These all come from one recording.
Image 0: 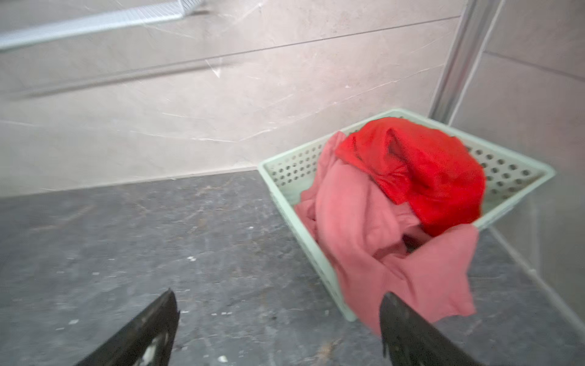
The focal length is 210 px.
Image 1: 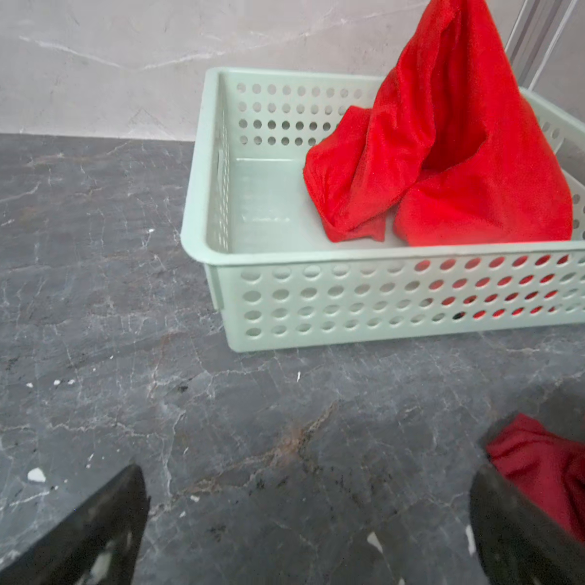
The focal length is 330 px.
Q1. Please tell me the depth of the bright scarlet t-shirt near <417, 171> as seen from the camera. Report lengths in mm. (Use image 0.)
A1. 279

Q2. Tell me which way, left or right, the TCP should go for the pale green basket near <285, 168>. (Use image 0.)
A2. right

